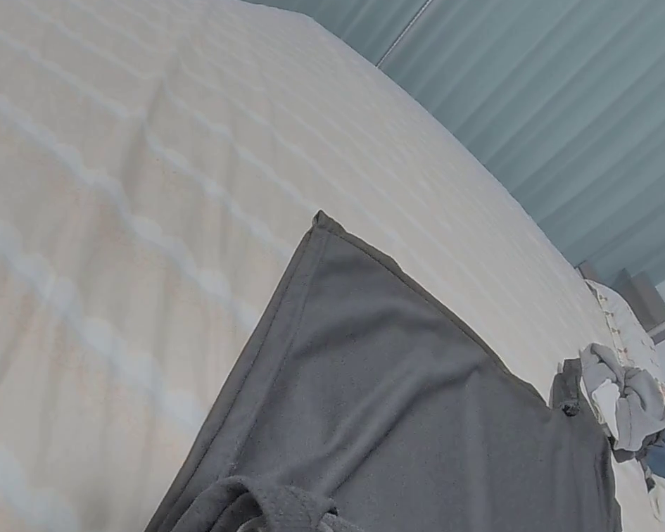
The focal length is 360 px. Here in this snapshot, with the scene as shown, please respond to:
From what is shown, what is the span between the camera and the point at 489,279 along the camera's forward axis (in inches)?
21.36

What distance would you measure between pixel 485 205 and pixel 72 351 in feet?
2.867

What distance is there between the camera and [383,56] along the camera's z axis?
4.796 ft

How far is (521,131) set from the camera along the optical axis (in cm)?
147.9

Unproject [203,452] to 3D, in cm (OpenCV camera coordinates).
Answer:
(-6.0, 8.6, 14.8)

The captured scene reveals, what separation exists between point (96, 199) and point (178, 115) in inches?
5.97

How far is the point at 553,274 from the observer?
37.29 inches

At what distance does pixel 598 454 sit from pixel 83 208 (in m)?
0.680

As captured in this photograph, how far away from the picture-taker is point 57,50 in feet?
0.899

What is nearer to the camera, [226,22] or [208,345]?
[208,345]

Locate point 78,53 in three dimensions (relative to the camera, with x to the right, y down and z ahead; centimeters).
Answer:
(-23.7, -22.2, 29.0)

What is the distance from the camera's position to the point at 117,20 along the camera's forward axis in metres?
0.383

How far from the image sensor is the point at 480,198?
0.855 m

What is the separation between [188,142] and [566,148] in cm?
168.2

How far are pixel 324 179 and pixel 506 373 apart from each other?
0.293m

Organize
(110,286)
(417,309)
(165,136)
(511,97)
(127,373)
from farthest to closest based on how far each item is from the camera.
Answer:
(511,97), (417,309), (165,136), (110,286), (127,373)

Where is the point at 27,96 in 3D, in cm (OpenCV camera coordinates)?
(-22.6, -14.4, 21.6)

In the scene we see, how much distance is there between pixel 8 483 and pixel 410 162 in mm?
679

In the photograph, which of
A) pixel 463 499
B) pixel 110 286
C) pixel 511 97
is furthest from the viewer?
pixel 511 97

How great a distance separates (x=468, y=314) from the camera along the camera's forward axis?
0.421 metres

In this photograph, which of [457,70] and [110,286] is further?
[457,70]

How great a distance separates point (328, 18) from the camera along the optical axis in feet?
4.656

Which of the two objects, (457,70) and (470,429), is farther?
(457,70)
